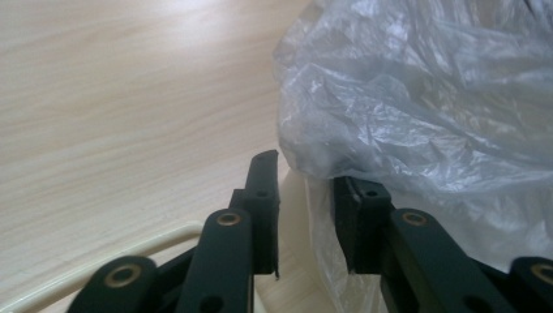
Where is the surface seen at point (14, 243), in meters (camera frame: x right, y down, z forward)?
(-0.174, 0.057, 0.187)

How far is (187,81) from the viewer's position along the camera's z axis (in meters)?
0.275

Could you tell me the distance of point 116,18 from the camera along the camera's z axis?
0.288 m

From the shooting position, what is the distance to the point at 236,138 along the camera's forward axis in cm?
26.1

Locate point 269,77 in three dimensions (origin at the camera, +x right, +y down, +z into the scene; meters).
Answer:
(-0.008, -0.085, 0.303)

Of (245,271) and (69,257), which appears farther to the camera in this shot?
(69,257)

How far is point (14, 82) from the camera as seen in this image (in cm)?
23.3

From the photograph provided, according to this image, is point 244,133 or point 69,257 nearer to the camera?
point 69,257

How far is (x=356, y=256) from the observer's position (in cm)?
7.9

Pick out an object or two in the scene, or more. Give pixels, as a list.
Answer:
- bag (423, 110)

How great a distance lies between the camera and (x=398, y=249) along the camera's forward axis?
0.215 ft

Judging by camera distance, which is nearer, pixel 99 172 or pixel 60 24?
pixel 99 172

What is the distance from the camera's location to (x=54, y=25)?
266 millimetres

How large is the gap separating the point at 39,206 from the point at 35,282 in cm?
5.1

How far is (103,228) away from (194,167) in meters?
0.079

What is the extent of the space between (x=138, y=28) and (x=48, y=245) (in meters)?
0.218

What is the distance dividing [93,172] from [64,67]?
108 mm

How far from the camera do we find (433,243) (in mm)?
62
